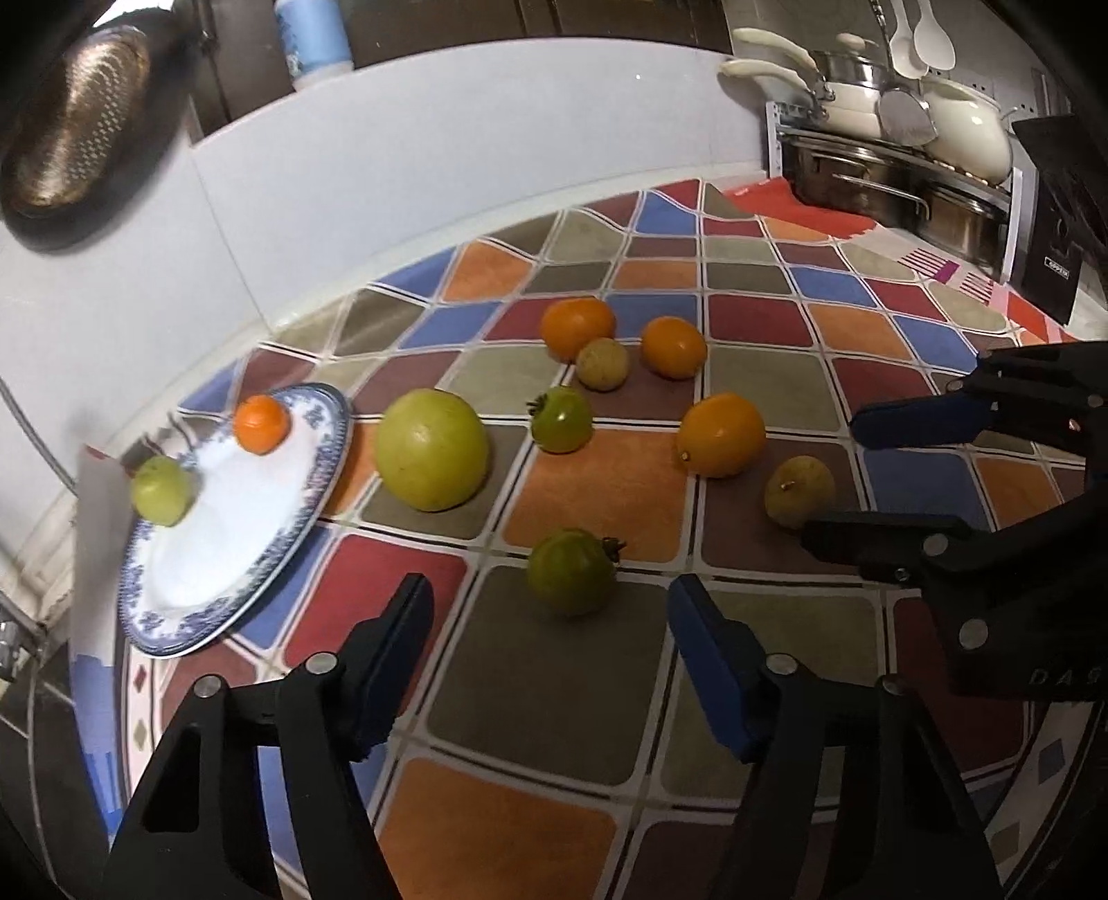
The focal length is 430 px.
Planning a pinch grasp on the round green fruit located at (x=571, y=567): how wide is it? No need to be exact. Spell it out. three centimetres
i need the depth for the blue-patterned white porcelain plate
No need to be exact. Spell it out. eighteen centimetres
